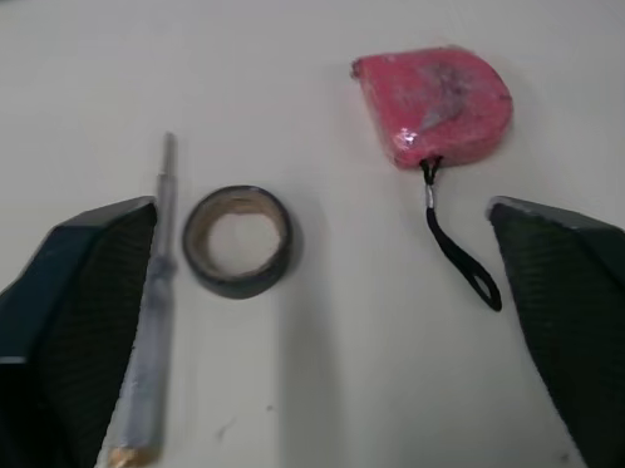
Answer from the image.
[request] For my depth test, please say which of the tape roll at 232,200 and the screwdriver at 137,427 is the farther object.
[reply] The tape roll.
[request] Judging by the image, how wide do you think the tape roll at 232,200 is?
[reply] Approx. 4.2 cm.
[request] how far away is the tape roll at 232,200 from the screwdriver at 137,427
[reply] Approx. 8.7 cm.
